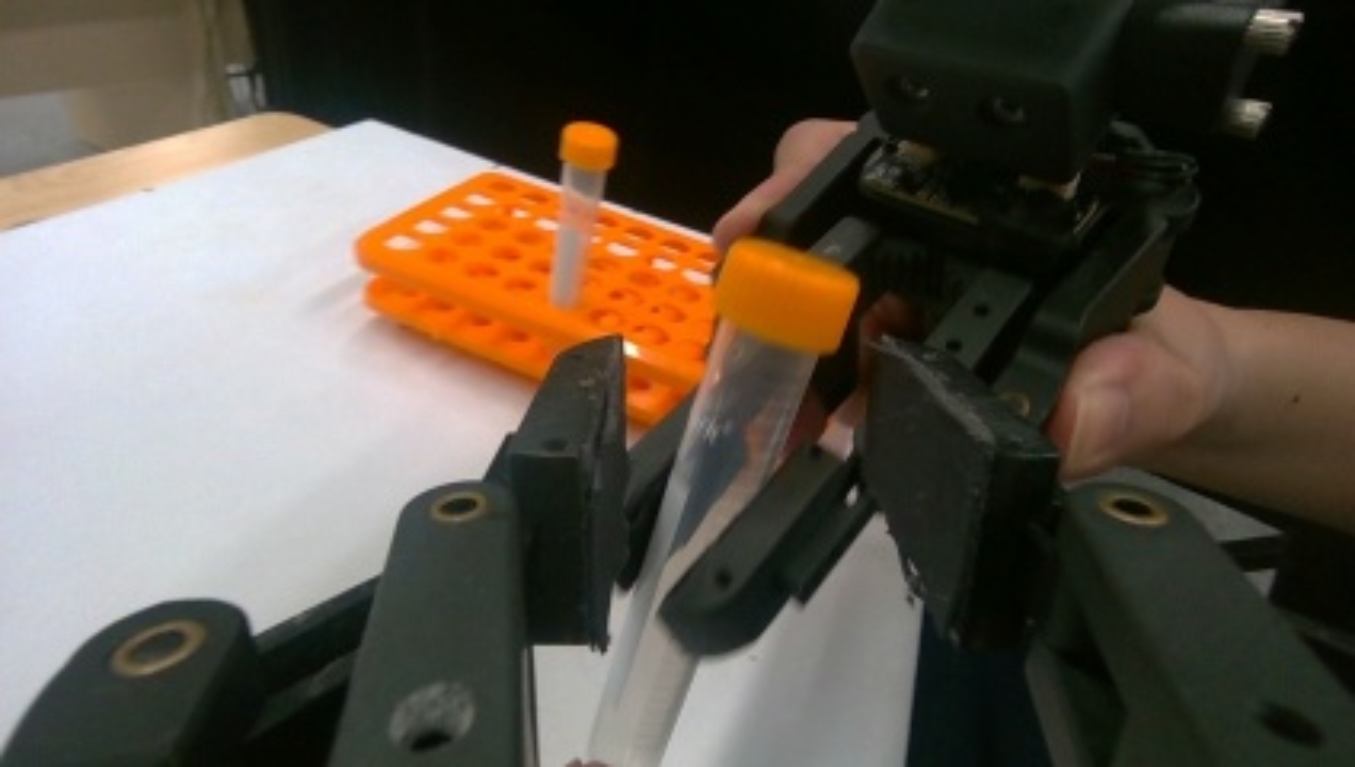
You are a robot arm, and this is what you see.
Which of the orange cap at (784, 292) or the orange-capped tube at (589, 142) leaves more empty space between itself and the bottom of the image?

The orange-capped tube

In a depth map from this camera where larger values mean farther, would the orange cap at (784, 292) have a smaller value than the orange-capped tube?

Yes

